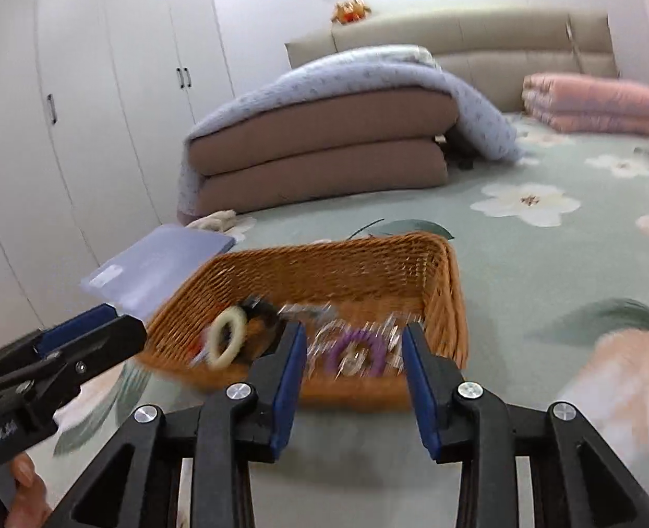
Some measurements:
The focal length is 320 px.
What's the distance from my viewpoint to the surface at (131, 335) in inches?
~5.1 in.
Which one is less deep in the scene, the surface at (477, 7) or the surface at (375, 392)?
The surface at (375, 392).
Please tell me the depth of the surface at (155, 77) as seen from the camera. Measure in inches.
~49.6 in.
